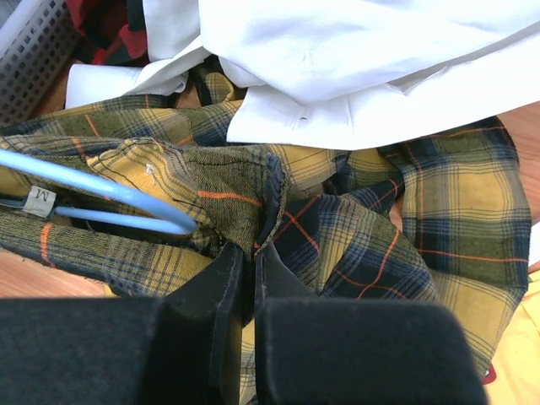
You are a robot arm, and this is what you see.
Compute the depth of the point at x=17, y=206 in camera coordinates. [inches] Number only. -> 5.6
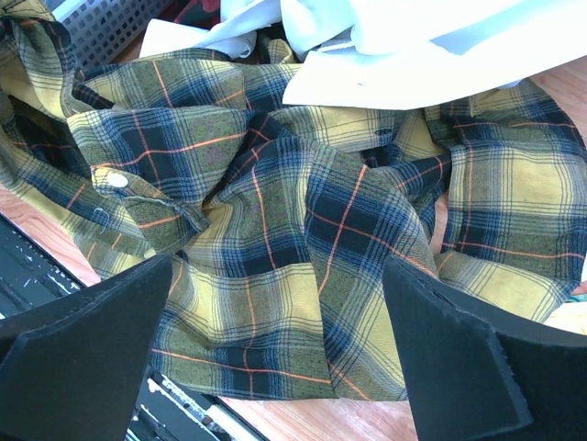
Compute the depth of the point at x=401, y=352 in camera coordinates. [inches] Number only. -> 5.0
